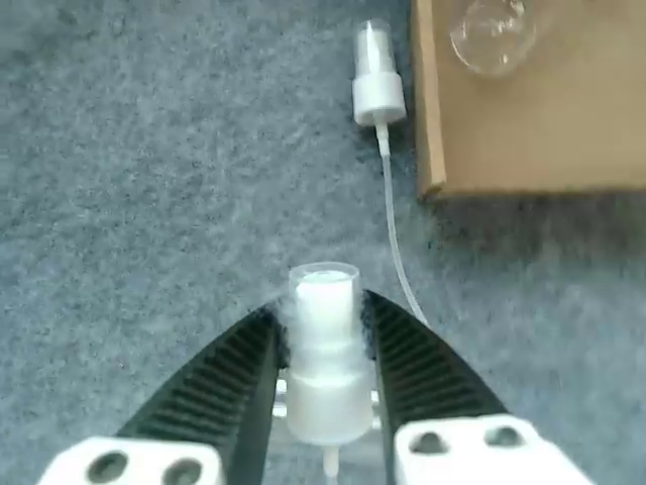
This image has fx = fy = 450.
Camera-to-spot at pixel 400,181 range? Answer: 21.4 cm
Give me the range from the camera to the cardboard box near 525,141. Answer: 20.7 cm
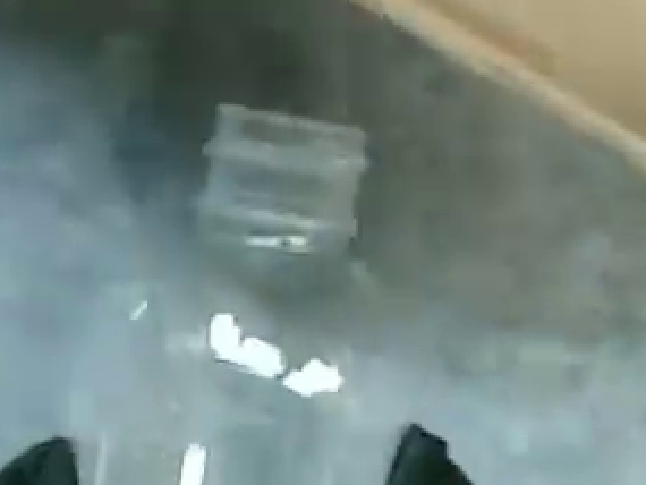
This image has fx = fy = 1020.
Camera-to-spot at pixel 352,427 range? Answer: 13.7 cm
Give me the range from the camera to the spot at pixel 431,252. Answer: 13.6 cm
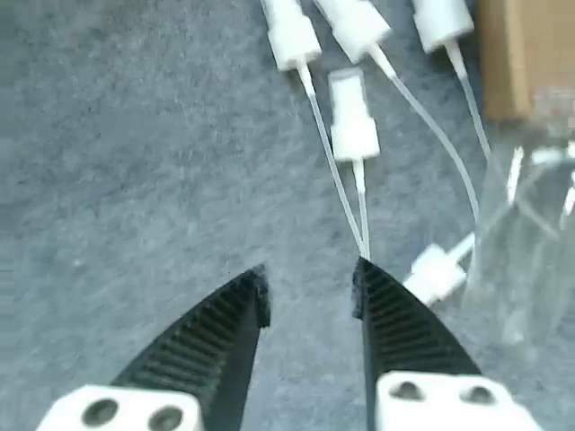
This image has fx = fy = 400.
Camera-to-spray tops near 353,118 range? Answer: 19.7 cm
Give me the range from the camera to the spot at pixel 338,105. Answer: 20.0 cm
